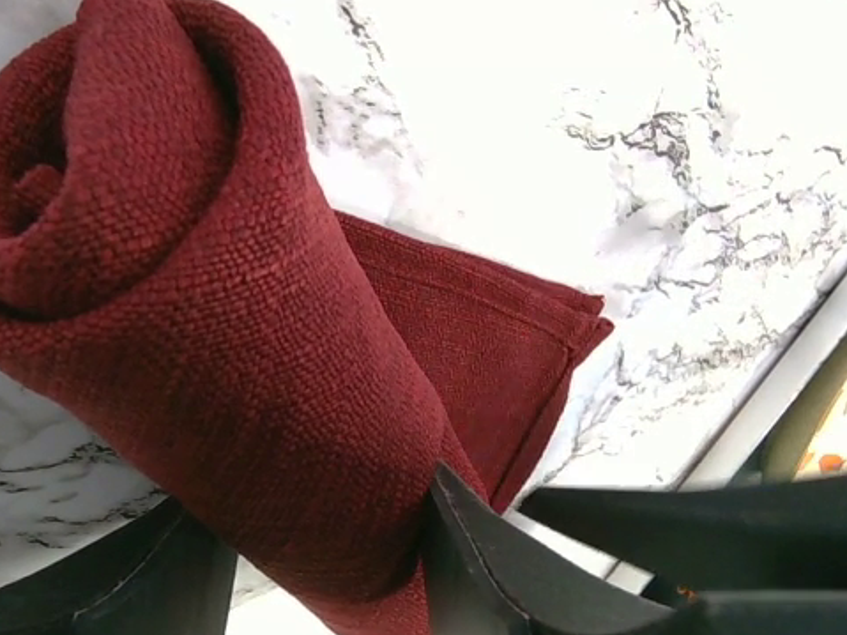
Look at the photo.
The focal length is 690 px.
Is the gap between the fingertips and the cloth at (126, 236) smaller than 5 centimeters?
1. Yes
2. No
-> 2. No
